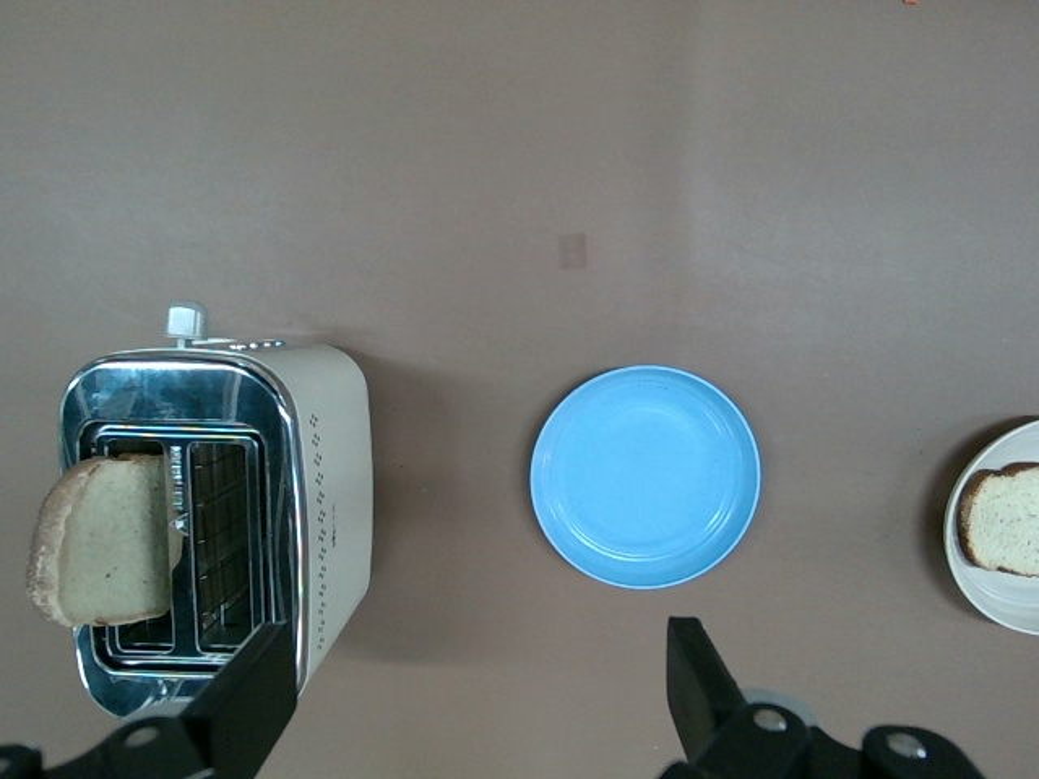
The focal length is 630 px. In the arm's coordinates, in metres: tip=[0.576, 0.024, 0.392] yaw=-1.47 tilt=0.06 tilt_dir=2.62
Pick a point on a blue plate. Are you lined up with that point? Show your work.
Blue plate: pixel (646, 463)
Spot straight below the gripper: (528, 405)
Error right in the image: about 0.104 m
Error up in the image: about -0.054 m
Image right, in the arm's axes = (cos(yaw), sin(yaw)) = (cos(-1.47), sin(-1.47)) = (0.101, -0.995)
Image up, in the arm's axes = (-sin(yaw), cos(yaw)) = (0.995, 0.101)
Move = error right * image right + error up * image up = 0.104 * (0.101, -0.995) + (-0.054) * (0.995, 0.101) = (-0.043, -0.109) m
Target = tip + move = (0.576, 0.024) + (-0.043, -0.109) = (0.533, -0.085) m
Length of the move = sqrt((-0.043)^2 + (-0.109)^2) = 0.117 m
Lined up (within 0.02 m)? 0.117 >= 0.02, so no
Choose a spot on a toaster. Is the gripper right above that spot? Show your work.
Toaster: pixel (257, 426)
Spot straight below the gripper: (528, 405)
Error right in the image: about -0.159 m
Error up in the image: about 0.018 m (measured parallel to the ground, though from here the point appears below the landing spot)
Image right, in the arm's axes = (cos(yaw), sin(yaw)) = (cos(-1.47), sin(-1.47)) = (0.101, -0.995)
Image up, in the arm's axes = (-sin(yaw), cos(yaw)) = (0.995, 0.101)
Move = error right * image right + error up * image up = -0.159 * (0.101, -0.995) + 0.018 * (0.995, 0.101) = (0.002, 0.160) m
Target = tip + move = (0.576, 0.024) + (0.002, 0.160) = (0.578, 0.184) m
Length of the move = sqrt(0.002^2 + 0.160^2) = 0.160 m
Lined up (within 0.02 m)? 0.160 >= 0.02, so no
